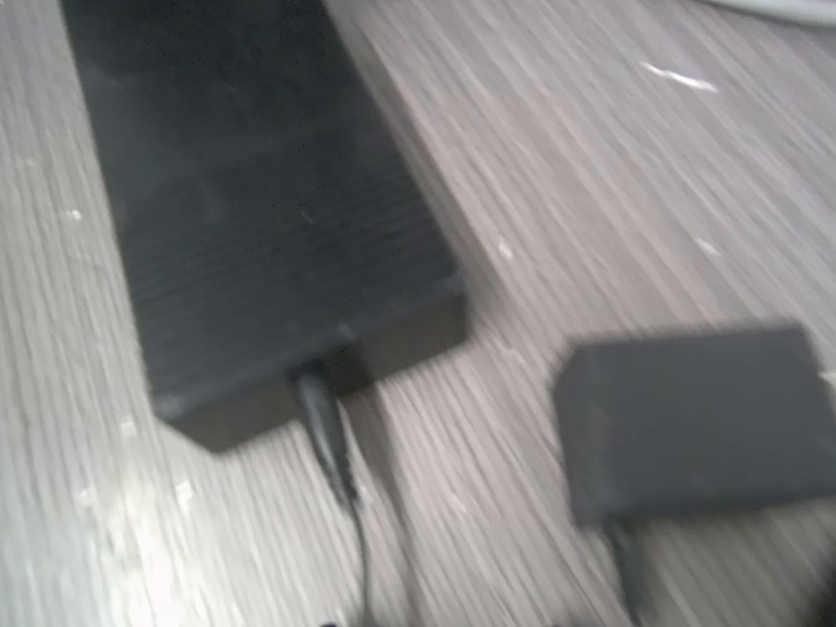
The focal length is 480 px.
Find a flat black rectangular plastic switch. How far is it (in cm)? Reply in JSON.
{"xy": [250, 170], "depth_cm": 11.0}
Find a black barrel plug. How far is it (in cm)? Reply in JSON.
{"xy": [321, 415], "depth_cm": 9.6}
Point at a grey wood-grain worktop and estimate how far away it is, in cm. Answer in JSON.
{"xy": [754, 170], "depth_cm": 14.4}
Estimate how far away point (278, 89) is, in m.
0.118
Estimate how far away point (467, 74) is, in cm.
15.6
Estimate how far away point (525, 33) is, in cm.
16.3
